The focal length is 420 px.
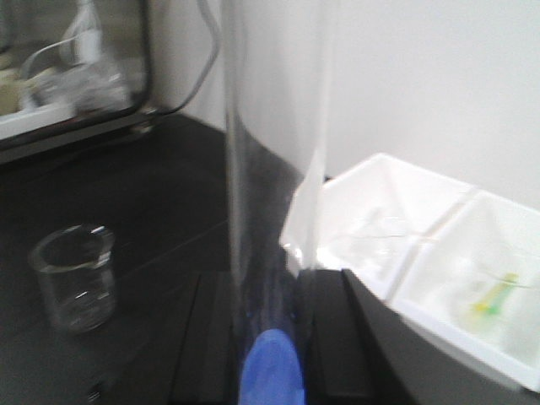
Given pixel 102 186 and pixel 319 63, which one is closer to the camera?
pixel 319 63

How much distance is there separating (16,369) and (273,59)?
0.509 m

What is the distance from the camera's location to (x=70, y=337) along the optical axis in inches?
19.31

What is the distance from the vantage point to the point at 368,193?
25.95 inches

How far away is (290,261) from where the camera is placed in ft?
0.321

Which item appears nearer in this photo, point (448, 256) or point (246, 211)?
point (246, 211)

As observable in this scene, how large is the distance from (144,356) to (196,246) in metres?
0.592

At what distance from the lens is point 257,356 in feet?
0.314

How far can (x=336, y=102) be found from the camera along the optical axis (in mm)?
766

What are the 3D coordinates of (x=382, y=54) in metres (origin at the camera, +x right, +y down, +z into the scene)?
(0.183, -0.222, 0.680)

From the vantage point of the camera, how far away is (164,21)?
40.61 inches

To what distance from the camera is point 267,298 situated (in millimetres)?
97

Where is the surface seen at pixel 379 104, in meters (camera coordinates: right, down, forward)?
(0.185, -0.147, 0.708)

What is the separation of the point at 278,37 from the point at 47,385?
0.484 m

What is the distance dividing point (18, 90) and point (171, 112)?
380 mm

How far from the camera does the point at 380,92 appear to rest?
2.298 feet

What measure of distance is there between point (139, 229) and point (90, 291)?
0.726 feet

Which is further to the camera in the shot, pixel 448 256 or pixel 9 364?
pixel 448 256

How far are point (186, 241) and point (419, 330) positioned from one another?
1.232 ft

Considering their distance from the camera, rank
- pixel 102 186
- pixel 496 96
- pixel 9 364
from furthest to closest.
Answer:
1. pixel 102 186
2. pixel 496 96
3. pixel 9 364

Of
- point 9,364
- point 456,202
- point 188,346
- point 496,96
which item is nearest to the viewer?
point 188,346

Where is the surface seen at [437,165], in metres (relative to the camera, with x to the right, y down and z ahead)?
(0.268, -0.040, 0.670)

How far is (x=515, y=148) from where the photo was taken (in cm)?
58.7
